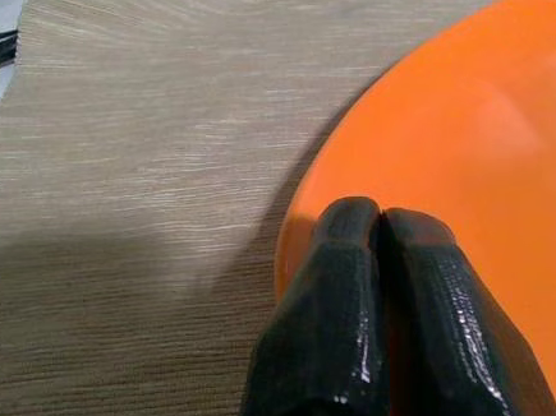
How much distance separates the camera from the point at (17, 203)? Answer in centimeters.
16.8 centimeters
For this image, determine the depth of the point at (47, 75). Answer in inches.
8.9 inches
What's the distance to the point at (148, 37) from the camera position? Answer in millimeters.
240 millimeters
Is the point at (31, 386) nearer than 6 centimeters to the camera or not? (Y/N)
N
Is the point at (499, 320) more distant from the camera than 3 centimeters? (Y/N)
Y
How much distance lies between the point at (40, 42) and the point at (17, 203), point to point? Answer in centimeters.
10.4 centimeters
